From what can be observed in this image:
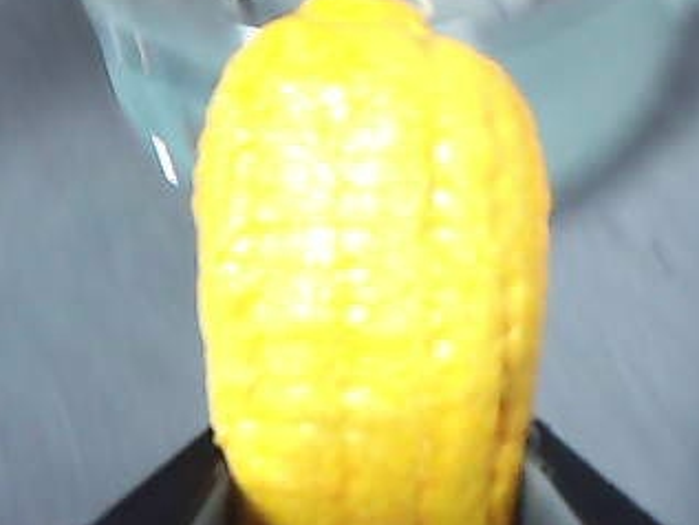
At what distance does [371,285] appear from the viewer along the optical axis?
0.333 feet

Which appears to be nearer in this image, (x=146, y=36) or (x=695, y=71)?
(x=146, y=36)

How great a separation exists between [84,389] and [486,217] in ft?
1.09

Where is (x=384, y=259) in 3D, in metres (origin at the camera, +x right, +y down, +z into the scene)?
(0.004, 0.000, 0.101)

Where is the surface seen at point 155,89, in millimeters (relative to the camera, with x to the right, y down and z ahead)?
(-65, -58, 335)

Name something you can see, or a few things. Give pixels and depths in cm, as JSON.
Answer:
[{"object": "corn", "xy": [367, 387], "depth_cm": 10.2}]

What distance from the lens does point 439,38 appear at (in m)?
0.11

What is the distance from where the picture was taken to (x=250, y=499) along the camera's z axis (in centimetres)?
11.0

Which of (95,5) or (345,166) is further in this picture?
(95,5)

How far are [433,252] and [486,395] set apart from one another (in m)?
0.02

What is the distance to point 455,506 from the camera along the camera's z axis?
0.348 ft

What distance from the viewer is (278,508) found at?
10.7 cm

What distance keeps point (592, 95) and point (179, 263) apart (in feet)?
0.61

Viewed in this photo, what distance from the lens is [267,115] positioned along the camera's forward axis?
10.3cm

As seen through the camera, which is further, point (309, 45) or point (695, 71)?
point (695, 71)

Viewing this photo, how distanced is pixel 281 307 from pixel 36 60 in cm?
41.2

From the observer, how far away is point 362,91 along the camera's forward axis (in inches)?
4.03

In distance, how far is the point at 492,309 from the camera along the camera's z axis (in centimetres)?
10.3
